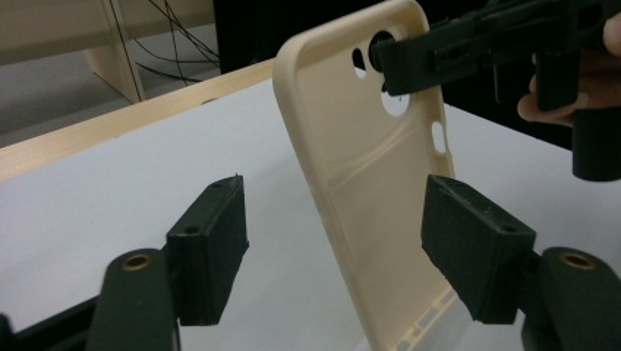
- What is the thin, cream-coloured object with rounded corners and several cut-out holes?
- A phone case
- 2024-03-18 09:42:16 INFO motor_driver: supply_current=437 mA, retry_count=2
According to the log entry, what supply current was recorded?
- The recorded supply current was 437 mA.
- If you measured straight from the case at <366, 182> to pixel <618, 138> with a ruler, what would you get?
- 14.7 centimeters
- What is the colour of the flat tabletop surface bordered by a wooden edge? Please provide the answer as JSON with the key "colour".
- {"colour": "white"}
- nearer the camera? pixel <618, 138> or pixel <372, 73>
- pixel <372, 73>
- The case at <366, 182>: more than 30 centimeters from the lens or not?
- no
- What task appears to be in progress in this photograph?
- Handling a phone case with grippers
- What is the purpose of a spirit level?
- A spirit level is used to check whether a surface is perfectly horizontal or vertical.
